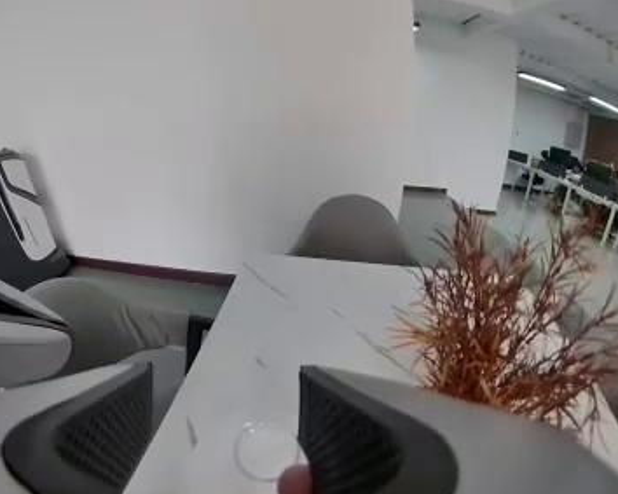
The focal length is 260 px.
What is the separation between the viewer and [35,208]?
119.8cm

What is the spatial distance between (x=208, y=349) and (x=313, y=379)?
33.0 centimetres

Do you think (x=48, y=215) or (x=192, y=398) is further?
(x=48, y=215)

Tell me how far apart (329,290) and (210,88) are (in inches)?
47.32

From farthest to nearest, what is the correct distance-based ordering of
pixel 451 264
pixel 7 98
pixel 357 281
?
pixel 7 98
pixel 357 281
pixel 451 264

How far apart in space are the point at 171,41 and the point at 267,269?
131.3 cm

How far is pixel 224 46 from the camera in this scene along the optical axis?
106.8cm

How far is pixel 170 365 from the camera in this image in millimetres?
606

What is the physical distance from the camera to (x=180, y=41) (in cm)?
102.1

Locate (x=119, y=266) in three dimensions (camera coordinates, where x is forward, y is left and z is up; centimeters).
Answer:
(163.2, 140.3, -15.3)

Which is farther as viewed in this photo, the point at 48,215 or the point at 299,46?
the point at 48,215

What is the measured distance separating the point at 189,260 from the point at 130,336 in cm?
117.8

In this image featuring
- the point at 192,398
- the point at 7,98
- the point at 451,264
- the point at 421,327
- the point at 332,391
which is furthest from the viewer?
the point at 7,98

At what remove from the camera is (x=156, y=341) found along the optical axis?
576 mm

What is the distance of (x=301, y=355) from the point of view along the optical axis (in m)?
0.39

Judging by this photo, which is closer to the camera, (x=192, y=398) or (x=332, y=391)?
(x=332, y=391)

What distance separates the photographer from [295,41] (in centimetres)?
109.7

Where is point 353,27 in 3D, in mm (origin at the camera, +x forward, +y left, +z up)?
(1088, -280, 1021)

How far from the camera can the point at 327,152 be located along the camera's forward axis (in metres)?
1.37

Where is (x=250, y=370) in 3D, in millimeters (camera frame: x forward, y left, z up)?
(348, 74, -176)

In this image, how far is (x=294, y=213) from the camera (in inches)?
59.51

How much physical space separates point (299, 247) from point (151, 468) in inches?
28.85

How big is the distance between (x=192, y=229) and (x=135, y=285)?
0.65m
